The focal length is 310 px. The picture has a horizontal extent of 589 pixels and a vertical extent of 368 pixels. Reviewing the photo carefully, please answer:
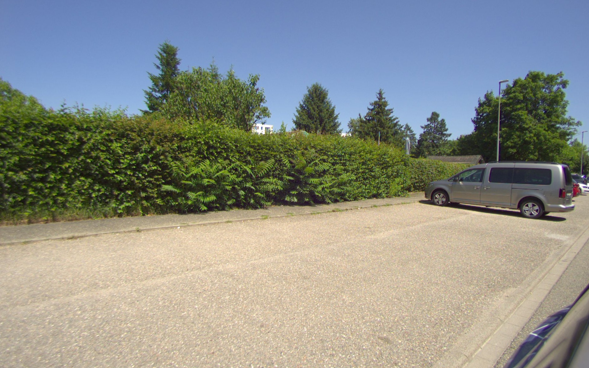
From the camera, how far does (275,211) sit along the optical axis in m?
8.79

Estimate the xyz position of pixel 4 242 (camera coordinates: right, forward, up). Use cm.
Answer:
(-448, 474, -87)

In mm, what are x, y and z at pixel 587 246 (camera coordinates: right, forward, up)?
(6246, 6707, -1271)

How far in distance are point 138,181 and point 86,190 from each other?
3.49 ft

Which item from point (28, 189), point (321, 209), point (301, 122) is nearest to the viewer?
point (28, 189)

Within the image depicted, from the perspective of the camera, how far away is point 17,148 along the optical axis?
5.80 m

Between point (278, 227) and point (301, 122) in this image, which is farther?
point (301, 122)

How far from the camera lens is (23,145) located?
19.6ft

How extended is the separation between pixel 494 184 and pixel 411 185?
5.90 metres

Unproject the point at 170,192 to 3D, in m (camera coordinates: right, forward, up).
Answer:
(-3.22, 8.00, -0.21)

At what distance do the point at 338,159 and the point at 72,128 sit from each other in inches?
330

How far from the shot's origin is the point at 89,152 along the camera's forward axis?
666 cm

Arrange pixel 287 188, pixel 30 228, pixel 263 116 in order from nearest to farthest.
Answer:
pixel 30 228 → pixel 287 188 → pixel 263 116

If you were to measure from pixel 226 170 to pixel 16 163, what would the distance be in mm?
4527

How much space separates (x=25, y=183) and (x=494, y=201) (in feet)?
44.7

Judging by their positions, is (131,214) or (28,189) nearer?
(28,189)

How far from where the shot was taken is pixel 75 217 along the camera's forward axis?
655 cm

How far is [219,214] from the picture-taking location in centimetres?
791

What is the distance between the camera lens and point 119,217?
7093mm

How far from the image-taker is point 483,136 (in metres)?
47.5

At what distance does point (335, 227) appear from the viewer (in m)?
7.36

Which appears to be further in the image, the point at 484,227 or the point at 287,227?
the point at 484,227

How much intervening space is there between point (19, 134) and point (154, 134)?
2516 millimetres
